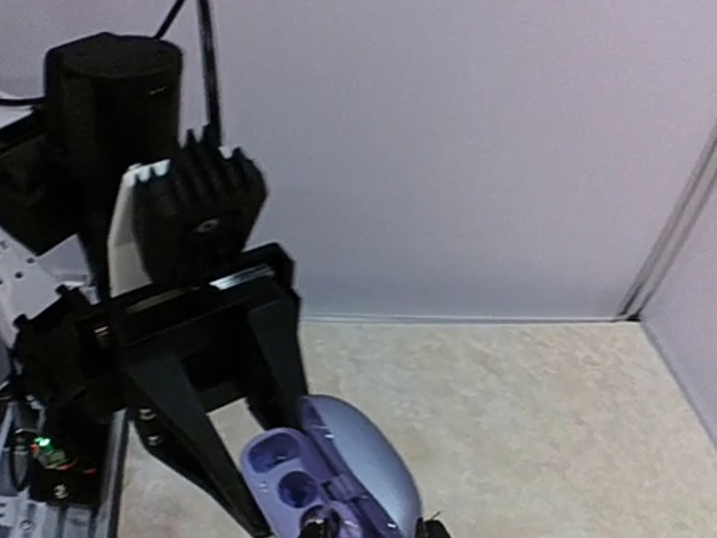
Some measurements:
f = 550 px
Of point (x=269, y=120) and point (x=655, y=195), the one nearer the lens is point (x=269, y=120).
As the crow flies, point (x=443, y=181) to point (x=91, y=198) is 18 inches.
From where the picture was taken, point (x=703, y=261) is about 26 inches away.
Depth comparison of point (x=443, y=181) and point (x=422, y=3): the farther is point (x=443, y=181).
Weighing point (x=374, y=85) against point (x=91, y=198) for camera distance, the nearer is point (x=91, y=198).
